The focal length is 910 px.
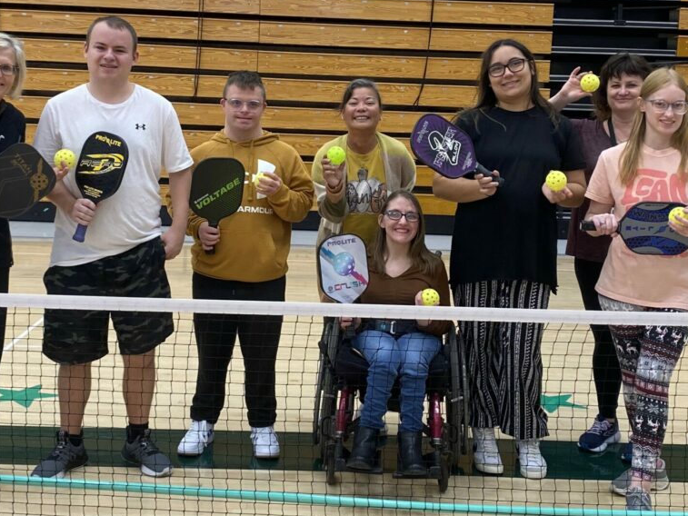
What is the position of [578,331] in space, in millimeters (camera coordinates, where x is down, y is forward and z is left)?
(565, 7141, -1808)

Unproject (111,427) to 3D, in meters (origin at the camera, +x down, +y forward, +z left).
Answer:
(0.79, 4.21, 1.08)

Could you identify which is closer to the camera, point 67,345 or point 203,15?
point 67,345

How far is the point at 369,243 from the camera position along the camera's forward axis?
13.4 feet

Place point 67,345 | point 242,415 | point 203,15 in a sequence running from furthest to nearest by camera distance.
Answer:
point 203,15, point 242,415, point 67,345

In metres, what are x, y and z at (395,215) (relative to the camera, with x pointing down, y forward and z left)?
(-0.18, 3.90, -0.22)

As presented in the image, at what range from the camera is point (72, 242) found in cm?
357

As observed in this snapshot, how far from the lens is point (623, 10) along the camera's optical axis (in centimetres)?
1204

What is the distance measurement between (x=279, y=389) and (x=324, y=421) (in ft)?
4.95

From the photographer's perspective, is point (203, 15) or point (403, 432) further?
point (203, 15)

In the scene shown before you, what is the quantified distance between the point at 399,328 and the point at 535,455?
0.83 metres

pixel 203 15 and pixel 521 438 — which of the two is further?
pixel 203 15

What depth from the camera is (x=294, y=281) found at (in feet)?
27.9

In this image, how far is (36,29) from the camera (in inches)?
444

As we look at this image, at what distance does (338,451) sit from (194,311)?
1031 millimetres

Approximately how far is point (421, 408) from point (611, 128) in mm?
1632

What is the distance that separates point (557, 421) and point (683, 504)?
40.6 inches

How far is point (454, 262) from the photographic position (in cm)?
400

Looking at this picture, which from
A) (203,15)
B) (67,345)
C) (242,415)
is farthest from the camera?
(203,15)

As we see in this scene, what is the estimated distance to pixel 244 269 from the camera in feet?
12.9

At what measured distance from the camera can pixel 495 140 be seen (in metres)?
3.90

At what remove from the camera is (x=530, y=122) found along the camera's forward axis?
3900 millimetres

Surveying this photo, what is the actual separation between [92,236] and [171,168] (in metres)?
0.43
